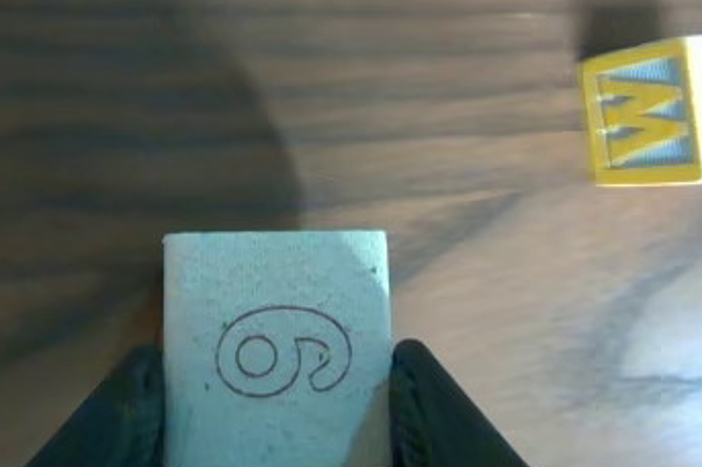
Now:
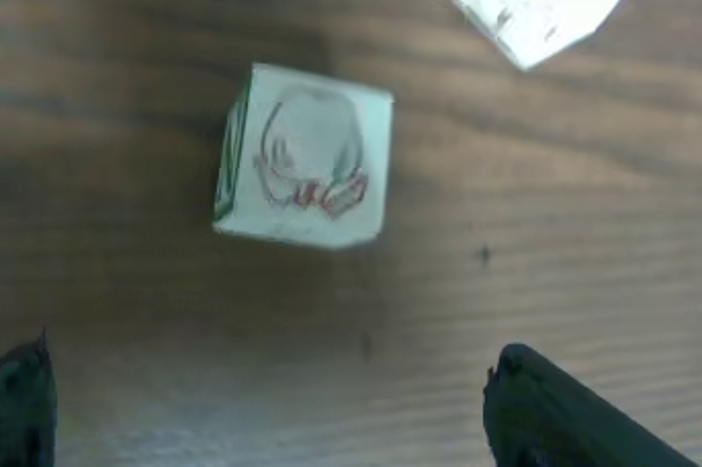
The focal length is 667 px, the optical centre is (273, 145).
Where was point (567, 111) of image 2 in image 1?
out of view
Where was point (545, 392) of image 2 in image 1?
on the gripper
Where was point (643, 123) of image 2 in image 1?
out of view
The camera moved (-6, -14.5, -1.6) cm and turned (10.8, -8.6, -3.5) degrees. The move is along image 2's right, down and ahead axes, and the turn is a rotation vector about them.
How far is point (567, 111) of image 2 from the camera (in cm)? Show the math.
Match in image 1: out of view, so can't triangulate
Depth by eye ~ 18.4 cm
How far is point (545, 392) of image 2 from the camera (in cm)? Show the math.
Match in image 1: it moves with the camera, so can't triangulate
Depth by eye ~ 7.7 cm
